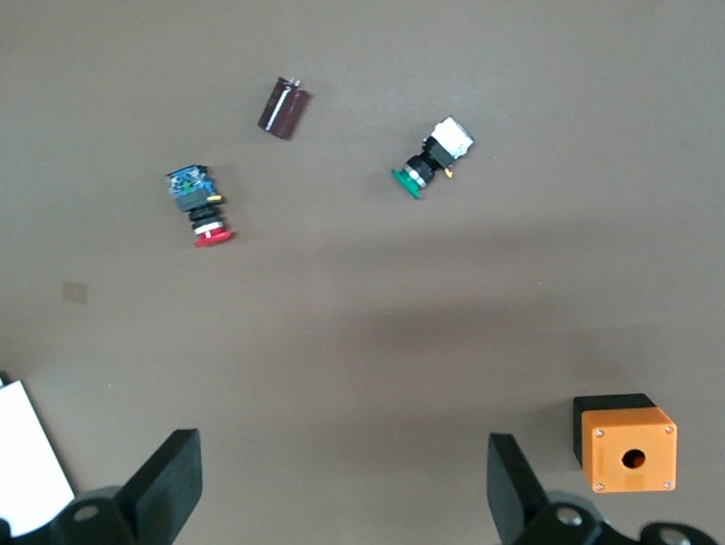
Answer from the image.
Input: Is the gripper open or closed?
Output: The gripper is open.
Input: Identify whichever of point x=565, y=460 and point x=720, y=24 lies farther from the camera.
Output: Point x=565, y=460
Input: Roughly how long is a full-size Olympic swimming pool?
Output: 50 metres
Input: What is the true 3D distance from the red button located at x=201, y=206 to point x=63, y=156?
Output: 0.169 m
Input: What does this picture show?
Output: It shows a robot gripper's view of a grey-brown surface with a few small electrical-looking parts and an orange and black box on it.
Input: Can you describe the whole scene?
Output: Several small parts lie spread out on a plain grey-brown surface, including a dark cylinder with a pale stripe and two black parts, one with a red end and one with a green end. An orange and black box with a round hole sits at the lower right, and part of a white object shows at the lower left. Two dark gripper fingers reach in from the bottom edge.
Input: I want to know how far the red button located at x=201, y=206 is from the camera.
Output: 0.495 m
